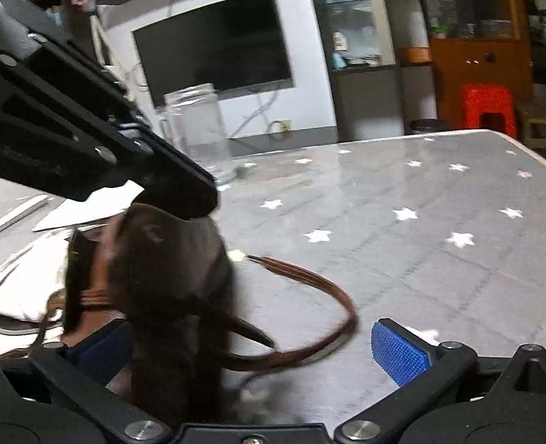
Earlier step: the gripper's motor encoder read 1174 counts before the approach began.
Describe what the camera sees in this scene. A dark brown item with a long looped cord or strap sits close to the gripper on a grey table patterned with white stars. A clear jug-like container and some white items are also on the table. In the background there is a dark screen on the wall, some cabinets and a red stool.
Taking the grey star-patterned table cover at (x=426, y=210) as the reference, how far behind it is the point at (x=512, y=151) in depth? roughly 10.1 centimeters
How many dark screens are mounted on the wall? One
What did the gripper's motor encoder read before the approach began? 1174 counts
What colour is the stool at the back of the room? Red
